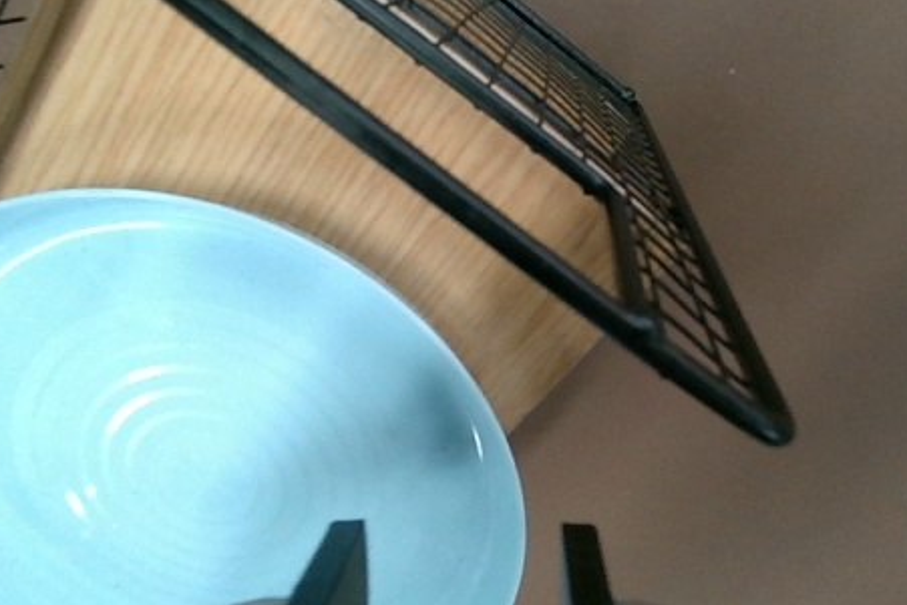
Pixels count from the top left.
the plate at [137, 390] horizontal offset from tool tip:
9 centimeters to the left
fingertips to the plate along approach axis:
4 centimeters
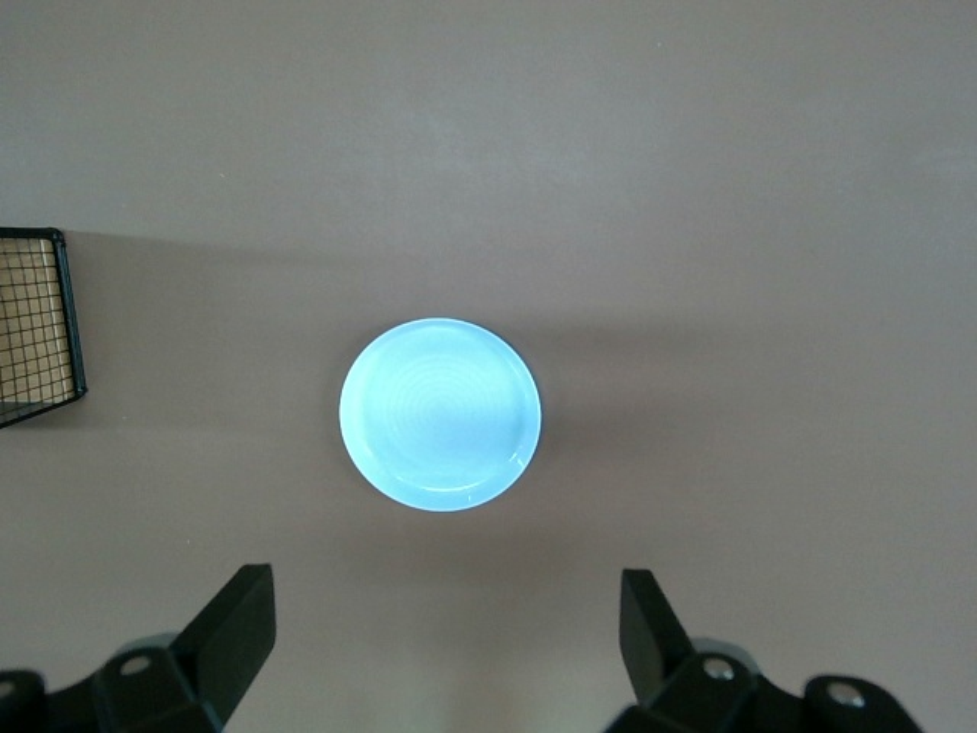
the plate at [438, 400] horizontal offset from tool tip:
4 centimeters to the left
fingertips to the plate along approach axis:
39 centimeters
